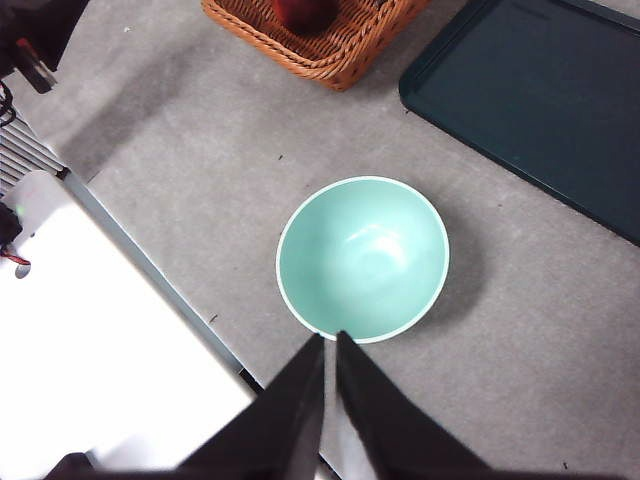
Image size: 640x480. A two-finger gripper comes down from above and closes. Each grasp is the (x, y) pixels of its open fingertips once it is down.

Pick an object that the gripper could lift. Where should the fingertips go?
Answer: [[287, 317], [342, 281]]

